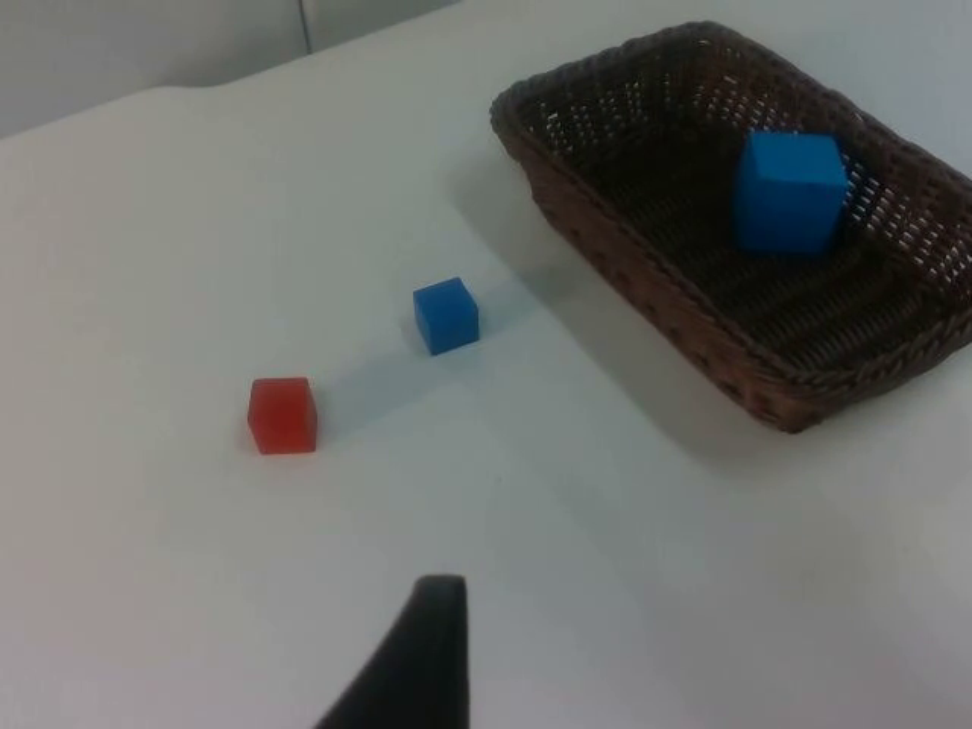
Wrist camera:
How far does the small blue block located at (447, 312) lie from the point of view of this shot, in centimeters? 51.1 centimeters.
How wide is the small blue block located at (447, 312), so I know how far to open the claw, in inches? 1.3 inches.
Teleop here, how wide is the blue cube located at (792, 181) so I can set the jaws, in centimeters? 6.0 centimeters.
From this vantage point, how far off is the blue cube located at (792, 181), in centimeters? 51.6 centimeters.
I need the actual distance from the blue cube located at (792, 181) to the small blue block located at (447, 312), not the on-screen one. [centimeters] 20.3 centimeters.
